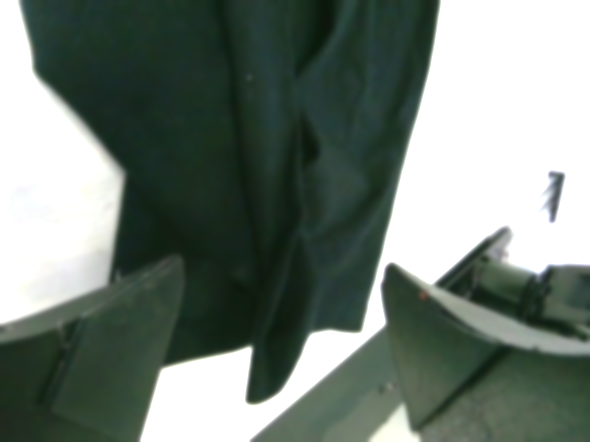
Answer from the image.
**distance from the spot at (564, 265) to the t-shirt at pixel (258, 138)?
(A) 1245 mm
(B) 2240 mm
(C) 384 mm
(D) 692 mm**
(C)

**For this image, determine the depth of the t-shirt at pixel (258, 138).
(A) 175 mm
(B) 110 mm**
(A)

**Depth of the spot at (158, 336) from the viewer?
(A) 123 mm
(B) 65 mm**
(A)

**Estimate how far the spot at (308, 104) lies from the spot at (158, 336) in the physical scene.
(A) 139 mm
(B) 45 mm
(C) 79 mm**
(A)

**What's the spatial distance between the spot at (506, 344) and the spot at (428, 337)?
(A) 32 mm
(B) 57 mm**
(A)

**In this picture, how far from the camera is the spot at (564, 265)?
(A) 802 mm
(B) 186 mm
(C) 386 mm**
(C)

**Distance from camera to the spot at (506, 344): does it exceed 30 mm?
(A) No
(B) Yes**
(B)

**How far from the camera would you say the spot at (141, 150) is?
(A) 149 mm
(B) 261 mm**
(A)

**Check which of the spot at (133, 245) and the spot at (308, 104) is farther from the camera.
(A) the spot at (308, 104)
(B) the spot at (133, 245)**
(A)

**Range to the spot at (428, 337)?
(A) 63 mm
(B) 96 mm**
(B)

